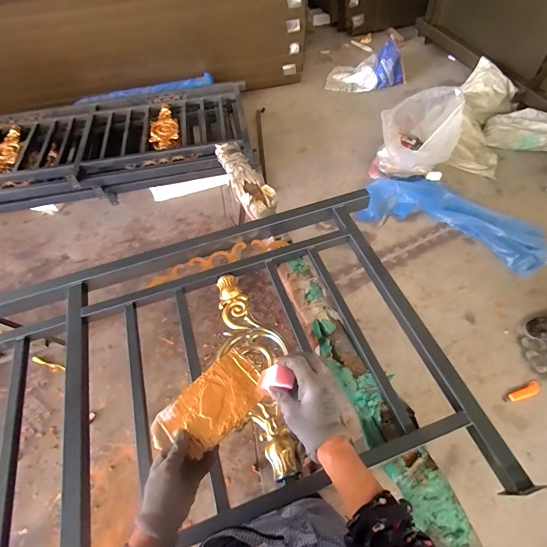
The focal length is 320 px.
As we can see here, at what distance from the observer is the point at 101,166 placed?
7.128 ft

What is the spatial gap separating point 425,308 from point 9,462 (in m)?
1.727

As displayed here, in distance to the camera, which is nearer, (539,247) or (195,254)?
(195,254)

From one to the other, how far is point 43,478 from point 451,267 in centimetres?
229.7

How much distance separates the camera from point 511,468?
2.121 ft

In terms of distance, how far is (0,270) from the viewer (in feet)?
7.340

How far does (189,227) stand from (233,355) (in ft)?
5.737

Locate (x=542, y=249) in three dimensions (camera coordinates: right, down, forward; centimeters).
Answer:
(154.5, -13.6, 183.8)

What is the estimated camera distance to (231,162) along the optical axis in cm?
134.6

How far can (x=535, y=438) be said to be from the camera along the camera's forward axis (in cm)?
135.2

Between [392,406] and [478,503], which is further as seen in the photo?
[478,503]

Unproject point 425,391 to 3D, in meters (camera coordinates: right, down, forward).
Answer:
(0.688, 0.536, 1.452)

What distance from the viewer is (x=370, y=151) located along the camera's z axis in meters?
2.498

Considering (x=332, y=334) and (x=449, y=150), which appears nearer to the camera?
(x=332, y=334)

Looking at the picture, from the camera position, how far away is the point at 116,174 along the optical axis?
2.165 meters

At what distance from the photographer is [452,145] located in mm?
1799

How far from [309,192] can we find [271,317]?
111.5 cm

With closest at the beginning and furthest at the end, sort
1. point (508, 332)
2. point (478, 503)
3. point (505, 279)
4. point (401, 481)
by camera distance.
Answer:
point (401, 481) → point (478, 503) → point (508, 332) → point (505, 279)

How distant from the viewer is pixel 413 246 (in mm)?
1974

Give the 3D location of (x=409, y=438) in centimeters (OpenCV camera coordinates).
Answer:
(28.3, 34.3, 66.8)

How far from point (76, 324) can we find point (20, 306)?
196 mm

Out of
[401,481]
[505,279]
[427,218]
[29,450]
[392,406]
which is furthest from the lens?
[427,218]

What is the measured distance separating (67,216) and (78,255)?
449 millimetres
